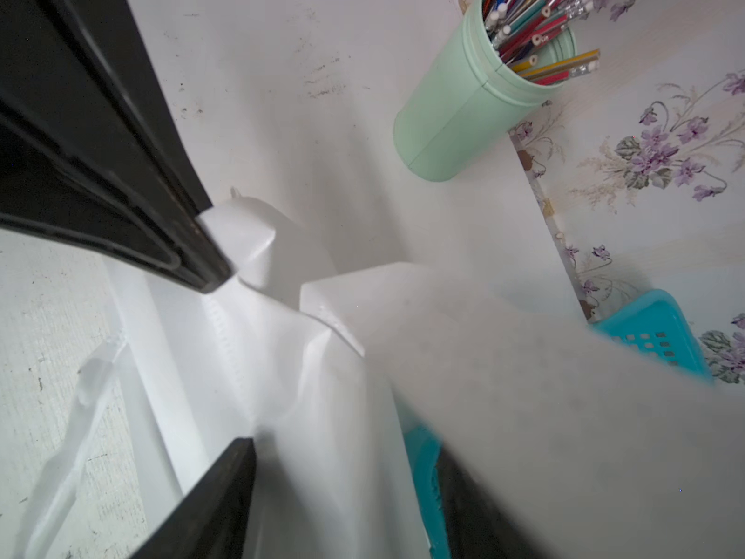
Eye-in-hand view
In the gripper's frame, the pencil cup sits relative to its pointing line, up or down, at 9.7 cm up.
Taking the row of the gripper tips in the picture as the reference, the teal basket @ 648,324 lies above it.
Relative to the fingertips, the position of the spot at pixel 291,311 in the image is higher.
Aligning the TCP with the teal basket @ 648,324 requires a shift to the right.
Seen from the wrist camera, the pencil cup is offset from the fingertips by 11.2 cm to the right.
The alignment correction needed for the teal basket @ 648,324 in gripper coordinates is 34.2 cm to the right and 11.4 cm down.
